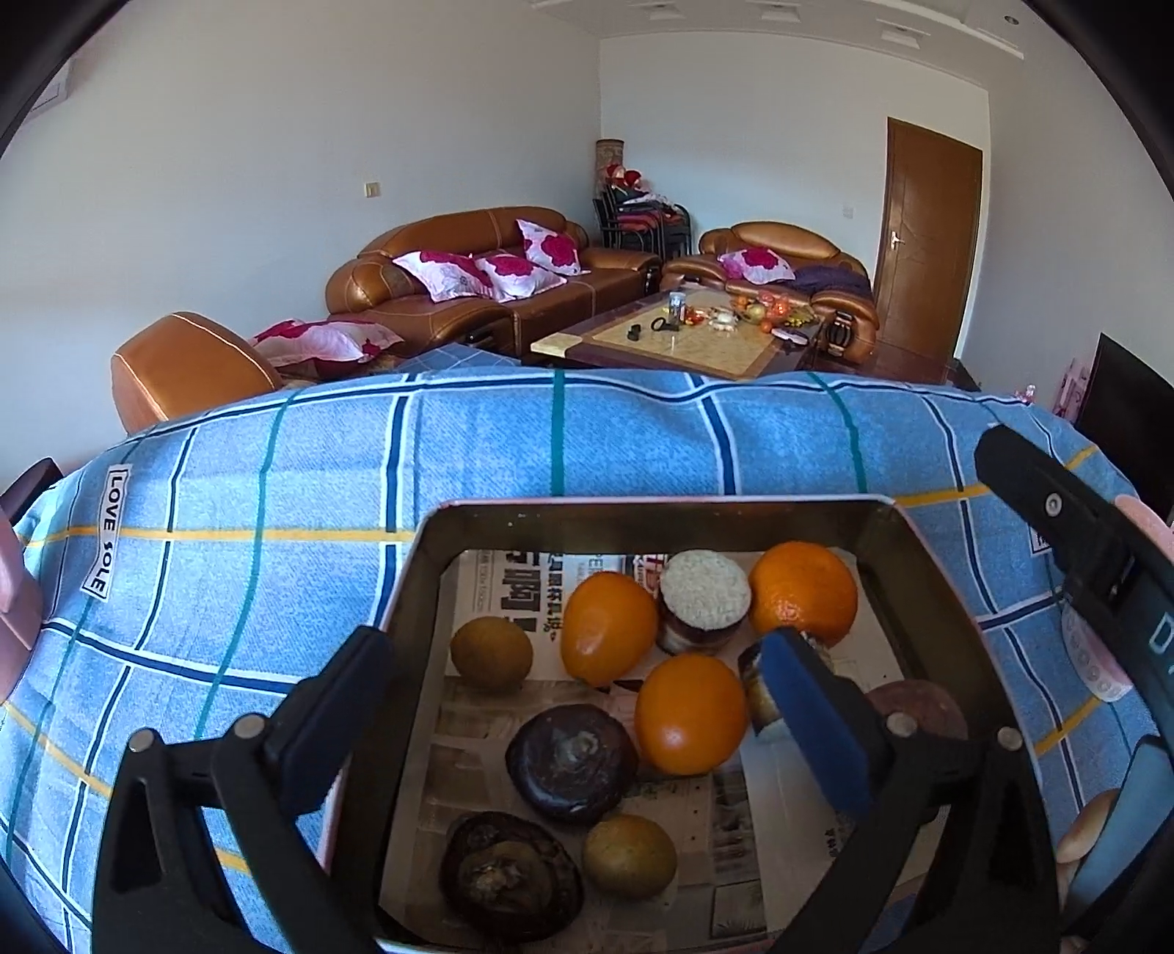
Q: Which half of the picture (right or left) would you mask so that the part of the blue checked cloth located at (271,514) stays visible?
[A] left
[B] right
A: [B] right
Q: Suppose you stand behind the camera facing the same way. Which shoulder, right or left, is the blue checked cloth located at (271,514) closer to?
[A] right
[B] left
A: [B] left
